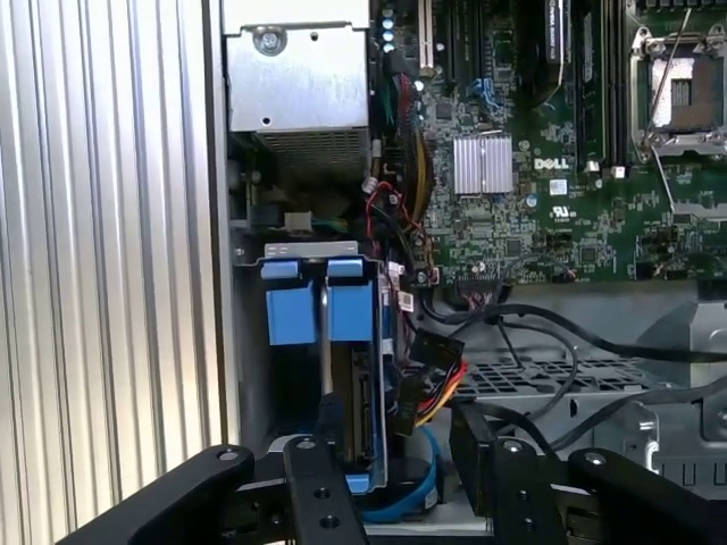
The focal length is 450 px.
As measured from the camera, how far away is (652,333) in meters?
0.304

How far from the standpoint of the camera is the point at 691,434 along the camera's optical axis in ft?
0.894

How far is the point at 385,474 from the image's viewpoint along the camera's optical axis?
0.219 m

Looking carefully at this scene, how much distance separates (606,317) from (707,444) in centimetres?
11.6

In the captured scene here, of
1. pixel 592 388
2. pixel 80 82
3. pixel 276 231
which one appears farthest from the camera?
pixel 80 82

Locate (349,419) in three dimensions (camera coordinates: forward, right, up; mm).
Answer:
(222, -7, -69)

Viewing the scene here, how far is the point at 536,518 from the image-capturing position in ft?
0.259

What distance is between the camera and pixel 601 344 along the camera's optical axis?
33.6 cm

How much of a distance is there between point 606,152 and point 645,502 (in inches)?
11.90

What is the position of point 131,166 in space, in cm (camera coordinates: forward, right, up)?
(36.8, -19.1, 9.3)

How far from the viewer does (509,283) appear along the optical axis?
0.352 m

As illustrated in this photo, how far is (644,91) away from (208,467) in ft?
1.304

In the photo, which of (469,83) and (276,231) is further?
(469,83)

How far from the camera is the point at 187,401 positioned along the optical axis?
374 mm

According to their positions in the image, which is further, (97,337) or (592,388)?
(97,337)

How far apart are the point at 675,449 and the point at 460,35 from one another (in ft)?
1.049

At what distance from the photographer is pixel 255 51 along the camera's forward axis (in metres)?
0.200

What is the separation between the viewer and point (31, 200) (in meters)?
0.370

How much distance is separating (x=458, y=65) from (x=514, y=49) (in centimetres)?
4.6

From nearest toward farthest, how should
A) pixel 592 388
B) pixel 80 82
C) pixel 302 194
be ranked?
pixel 592 388
pixel 302 194
pixel 80 82

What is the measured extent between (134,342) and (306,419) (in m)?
0.173

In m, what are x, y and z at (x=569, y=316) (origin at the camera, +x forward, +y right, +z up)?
(0.365, 0.169, -0.031)
